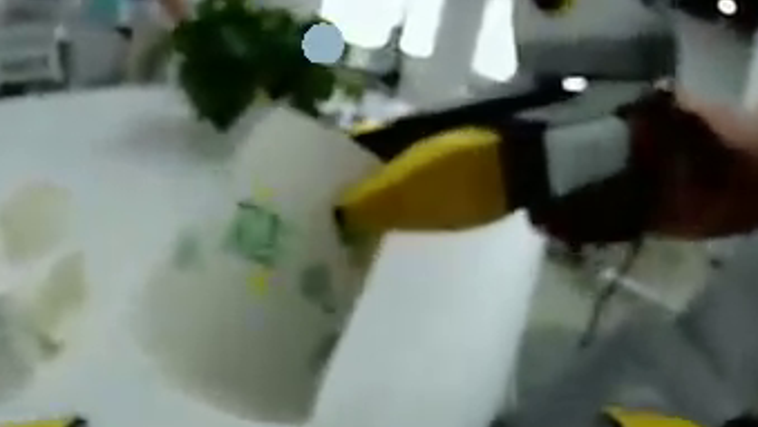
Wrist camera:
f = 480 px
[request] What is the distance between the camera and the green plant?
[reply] Its depth is about 28.9 inches.
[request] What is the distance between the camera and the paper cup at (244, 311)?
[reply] Its depth is about 5.0 inches.
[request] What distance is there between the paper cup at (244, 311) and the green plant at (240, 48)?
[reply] Straight line: 27.2 inches.
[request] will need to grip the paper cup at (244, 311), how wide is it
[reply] Just about 2.2 inches.
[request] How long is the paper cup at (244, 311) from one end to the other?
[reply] About 3.4 inches, I think.
